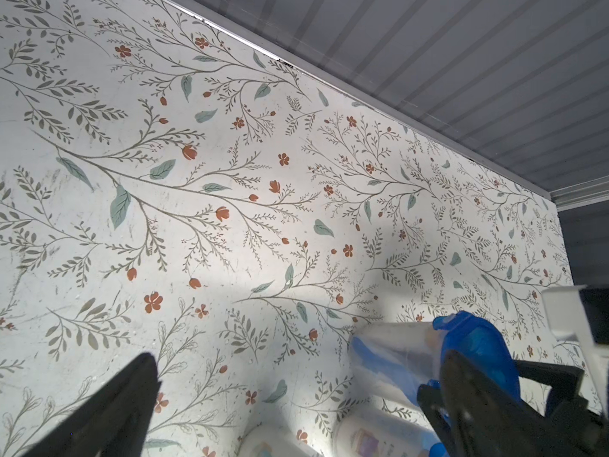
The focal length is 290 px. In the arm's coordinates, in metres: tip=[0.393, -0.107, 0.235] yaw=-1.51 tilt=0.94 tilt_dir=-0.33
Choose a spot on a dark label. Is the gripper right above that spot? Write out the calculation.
Dark label: pixel (368, 436)
Spot straight below the gripper: (190, 338)
Offset right in the picture ~ 0.165 m
Offset up in the picture ~ -0.081 m
Picture right, in the arm's axes = (cos(yaw), sin(yaw)) = (cos(-1.51), sin(-1.51)) = (0.061, -0.998)
Picture up, in the arm's axes = (-sin(yaw), cos(yaw)) = (0.998, 0.061)
Move = offset right * picture right + offset up * picture up = 0.165 * (0.061, -0.998) + (-0.081) * (0.998, 0.061) = (-0.071, -0.170) m
Target = tip + move = (0.393, -0.107) + (-0.071, -0.170) = (0.322, -0.277) m
Length of the move = sqrt((-0.071)**2 + (-0.170)**2) = 0.184 m
Lined up (within 0.02 m)? 0.184 >= 0.02, so no
